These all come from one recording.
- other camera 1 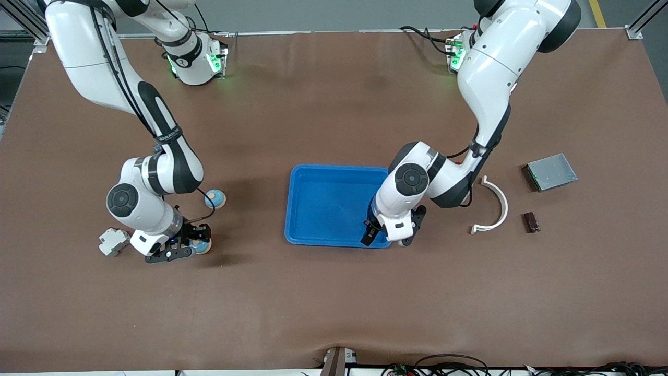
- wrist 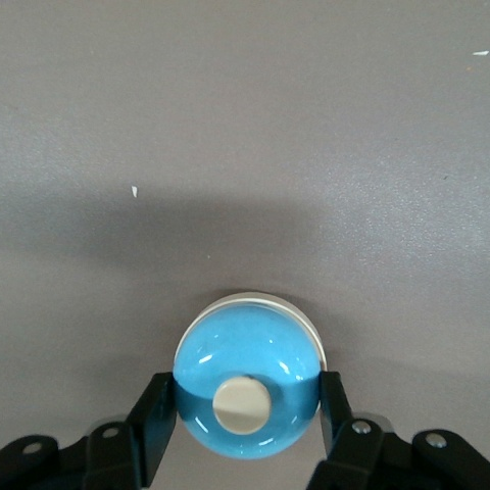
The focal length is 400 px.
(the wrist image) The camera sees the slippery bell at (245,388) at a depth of 0.132 m.
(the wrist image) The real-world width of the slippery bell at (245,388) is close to 0.053 m.
